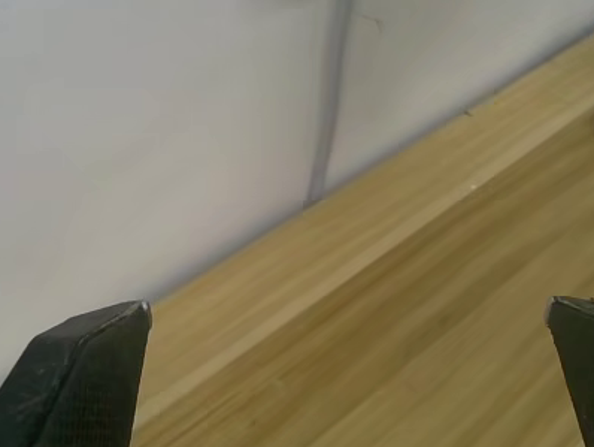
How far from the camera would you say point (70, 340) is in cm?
7.5

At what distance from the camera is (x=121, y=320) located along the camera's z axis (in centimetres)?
8.8

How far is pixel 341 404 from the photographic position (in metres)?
0.29

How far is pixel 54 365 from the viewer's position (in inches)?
2.77

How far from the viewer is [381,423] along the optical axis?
0.938 ft

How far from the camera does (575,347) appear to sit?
0.10 meters

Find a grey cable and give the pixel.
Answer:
(333,79)

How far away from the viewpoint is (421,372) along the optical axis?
30.5 centimetres
